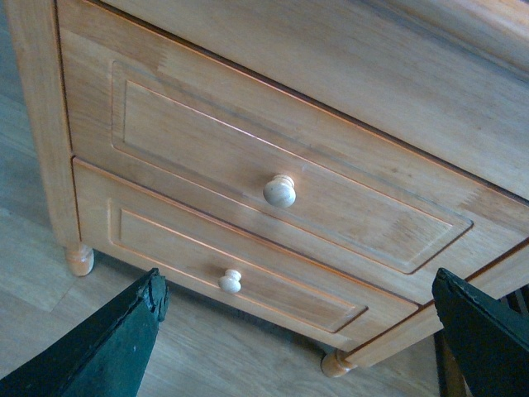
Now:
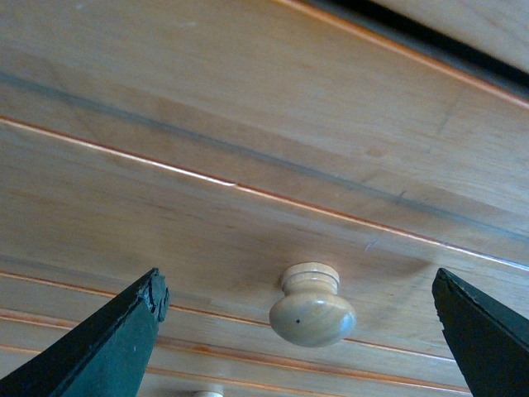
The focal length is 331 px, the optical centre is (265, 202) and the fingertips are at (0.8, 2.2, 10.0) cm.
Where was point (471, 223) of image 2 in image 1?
[337, 161]
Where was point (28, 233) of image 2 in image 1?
[180, 149]
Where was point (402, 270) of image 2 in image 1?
[318, 183]
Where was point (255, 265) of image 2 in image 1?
[261, 173]
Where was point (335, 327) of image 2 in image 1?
[286, 193]
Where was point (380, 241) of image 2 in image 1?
[307, 166]
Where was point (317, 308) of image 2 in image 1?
[279, 184]
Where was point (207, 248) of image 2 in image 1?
[243, 163]
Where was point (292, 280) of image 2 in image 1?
[274, 178]
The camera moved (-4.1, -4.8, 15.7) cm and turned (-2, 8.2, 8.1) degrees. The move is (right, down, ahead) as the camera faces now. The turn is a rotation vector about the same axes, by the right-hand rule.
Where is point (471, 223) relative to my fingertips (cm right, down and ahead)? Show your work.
Same point in image 1: (337, 161)
Lens distortion: small
Without the rotation = (337, 161) rotated by (2, -8.2, -8.1) degrees = (282, 144)
Parallax in x = 282 - 471 = -189 px
Pixels from centre = 282 - 265 = 17 px
Depth = (focal length * move right - pixels from centre * move ahead) / parallax = (331 * (-4.1) - 17 * 15.7) / (-189) = (-1357.1 - 266.9) / (-189) = -1624 / (-189) = 8.6 cm
Right of the camera = (x - centre x) * depth / focal length = (471 - 265) * 8.6 / 331 = 5.4 cm
Down from the camera = (y - centre y) * depth / focal length = (223 - 202) * 8.6 / 331 = 0.5 cm
From the fingertips = (right, down, depth) - fingertips = (5.4, 0.5, 8.6) - (0.8, 2.2, 10.0) = (4.6, -1.7, -1.4) cm
Between the fingers? no
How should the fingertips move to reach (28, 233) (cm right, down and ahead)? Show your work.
Same point in image 1: (180, 149)
Lens distortion: small
Without the rotation = (180, 149) rotated by (2, -8.2, -8.1) degrees = (119, 151)
Parallax in x = 119 - 28 = 91 px
Pixels from centre = 119 - 265 = -146 px
Depth = (focal length * move right - pixels from centre * move ahead) / parallax = (331 * (-4.1) - (-146) * 15.7) / 91 = (-1357.1 - (-2292.2)) / 91 = 935.1 / 91 = 10.3 cm
Right of the camera = (x - centre x) * depth / focal length = (28 - 265) * 10.3 / 331 = -7.4 cm
Down from the camera = (y - centre y) * depth / focal length = (233 - 202) * 10.3 / 331 = 1.0 cm
From the fingertips = (right, down, depth) - fingertips = (-7.4, 1.0, 10.3) - (0.8, 2.2, 10.0) = (-8.2, -1.2, 0.3) cm
Between the fingers? no
